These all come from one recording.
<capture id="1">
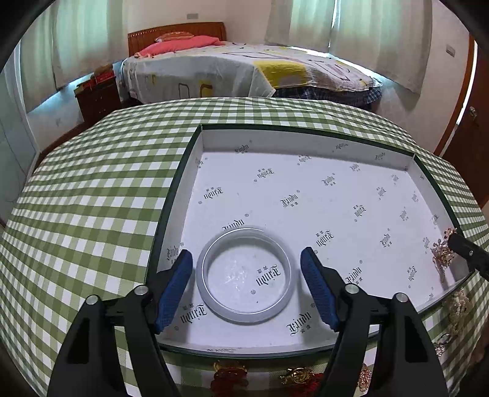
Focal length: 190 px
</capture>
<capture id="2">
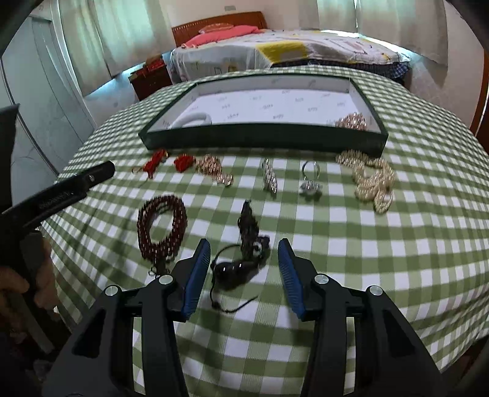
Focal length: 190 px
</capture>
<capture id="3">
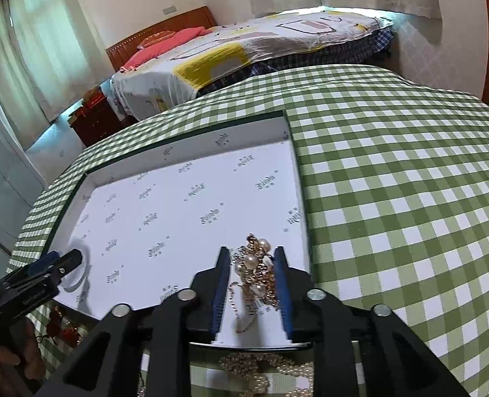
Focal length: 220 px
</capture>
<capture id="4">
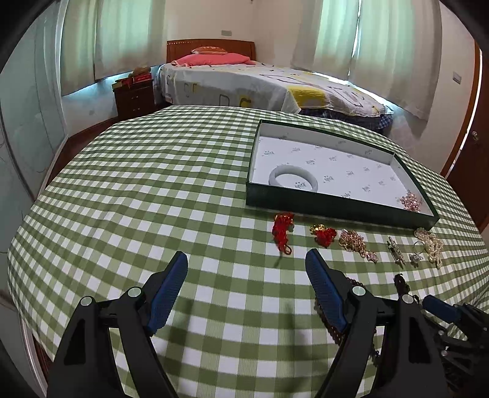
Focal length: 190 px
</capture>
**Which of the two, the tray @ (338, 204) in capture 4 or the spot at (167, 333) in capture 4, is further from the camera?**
The tray @ (338, 204) in capture 4

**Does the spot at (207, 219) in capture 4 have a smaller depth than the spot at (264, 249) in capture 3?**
No

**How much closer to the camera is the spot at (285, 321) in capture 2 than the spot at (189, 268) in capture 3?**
63 millimetres

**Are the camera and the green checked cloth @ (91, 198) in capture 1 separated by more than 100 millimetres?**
Yes

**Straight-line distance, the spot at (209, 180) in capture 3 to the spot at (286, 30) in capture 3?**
809 millimetres

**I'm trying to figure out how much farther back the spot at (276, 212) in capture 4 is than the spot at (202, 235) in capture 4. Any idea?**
30 millimetres

